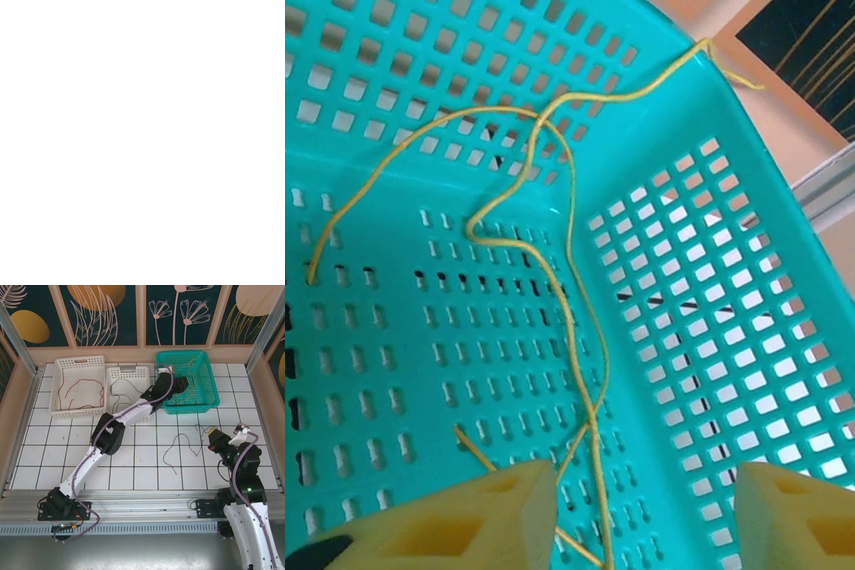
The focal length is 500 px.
the teal basket @ (741,327) ahead of fingertips along the gripper's axis ... 12.8cm
the teal basket @ (741,327) side-to-side offset from the fingertips ... 4.5cm to the right
